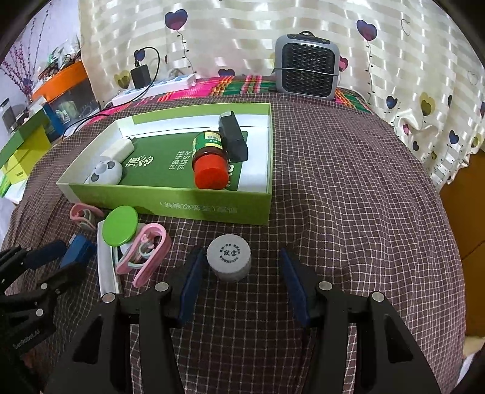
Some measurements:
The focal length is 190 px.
- If the grey heater were pushed directly away from the grey round jar, would it move to the right or left in the image?
= right
- Which side of the grey heater, left or right as the camera sees it, would you poke so that it slides closer to the grey round jar?
= right
- With a dark bar growing down from the image's top, would the grey round jar stay uncovered longer than the black block near x=232, y=136?
= yes
- Measuring distance in pixels from the image's bottom edge, which of the black block near x=232, y=136 or the grey round jar is closer?
= the grey round jar
- Does the black block near x=232, y=136 fall short of being as close to the camera as the grey heater?
= no
